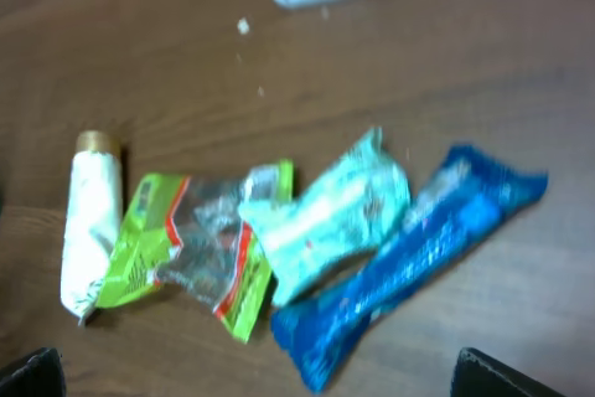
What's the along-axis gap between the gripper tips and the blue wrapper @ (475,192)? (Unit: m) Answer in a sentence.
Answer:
Along where the gripper points, the separation between its tips and the blue wrapper @ (475,192) is 0.149 meters.
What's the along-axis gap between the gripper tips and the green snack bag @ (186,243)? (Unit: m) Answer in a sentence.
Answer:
Along where the gripper points, the separation between its tips and the green snack bag @ (186,243) is 0.241 meters.
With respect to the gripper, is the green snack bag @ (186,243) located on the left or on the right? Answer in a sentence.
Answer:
To line up with the green snack bag @ (186,243), the gripper must shift left.
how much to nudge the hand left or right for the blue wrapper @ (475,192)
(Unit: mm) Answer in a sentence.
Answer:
The sideways correction needed to align the end effector with the blue wrapper @ (475,192) is 127 millimeters right.
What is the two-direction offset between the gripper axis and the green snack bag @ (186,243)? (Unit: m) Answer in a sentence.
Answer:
In the tool frame, pointing the fingers straight at the green snack bag @ (186,243) calls for a shift of 0.062 meters left and 0.093 meters down.
